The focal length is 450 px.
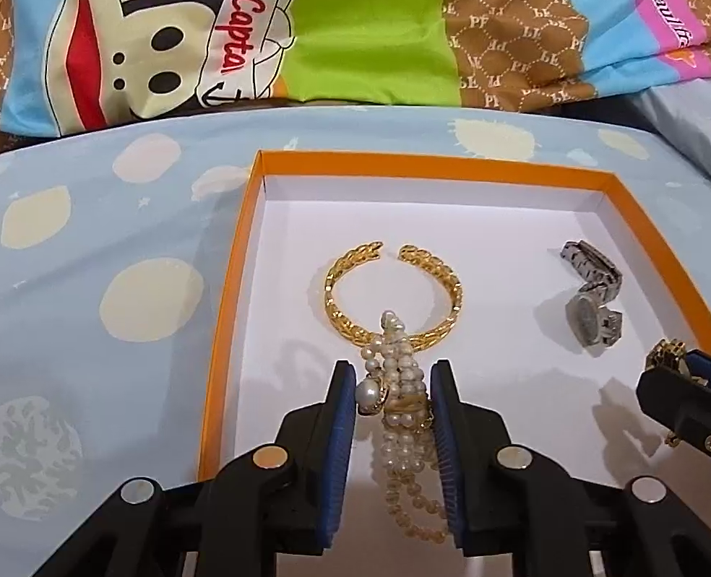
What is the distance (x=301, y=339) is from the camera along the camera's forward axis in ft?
0.578

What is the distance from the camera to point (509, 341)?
0.181m

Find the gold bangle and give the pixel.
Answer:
[391,290]

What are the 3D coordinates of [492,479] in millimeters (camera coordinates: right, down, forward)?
(24, 36, 74)

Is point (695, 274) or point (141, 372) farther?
point (695, 274)

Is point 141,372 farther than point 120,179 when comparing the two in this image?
No

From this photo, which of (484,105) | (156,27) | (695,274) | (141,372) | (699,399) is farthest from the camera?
(484,105)

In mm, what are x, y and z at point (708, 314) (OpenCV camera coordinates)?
(160, 15, 156)

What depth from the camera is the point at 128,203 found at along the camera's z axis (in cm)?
22.4

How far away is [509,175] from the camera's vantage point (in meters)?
0.228

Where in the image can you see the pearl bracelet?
(402,424)

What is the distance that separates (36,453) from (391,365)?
0.462 feet

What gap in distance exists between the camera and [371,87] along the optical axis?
0.336 metres

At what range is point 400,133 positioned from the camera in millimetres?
289

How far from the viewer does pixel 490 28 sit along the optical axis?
1.079ft

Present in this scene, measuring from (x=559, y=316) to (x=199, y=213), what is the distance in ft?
0.613

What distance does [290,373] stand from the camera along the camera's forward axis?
0.544ft

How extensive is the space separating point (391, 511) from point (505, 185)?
0.586 ft

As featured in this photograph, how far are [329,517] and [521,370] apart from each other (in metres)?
0.126
